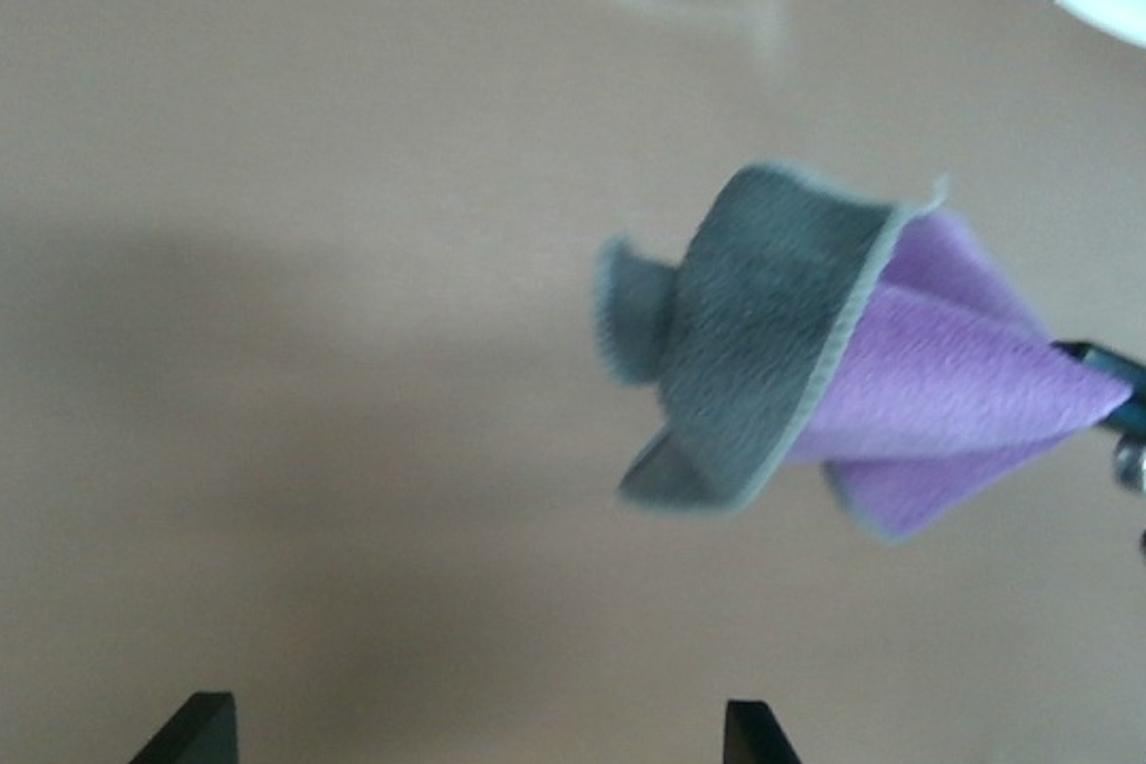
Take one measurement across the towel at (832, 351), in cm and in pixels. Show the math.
Physical size ≈ 15.2 cm
Edge pixels: (595, 320), (1128, 390)
Size in pixels = √((1128 - 595)² + (390 - 320)²) = 538 px
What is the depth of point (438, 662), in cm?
59.4
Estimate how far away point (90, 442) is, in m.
0.46
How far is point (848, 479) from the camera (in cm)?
26.6
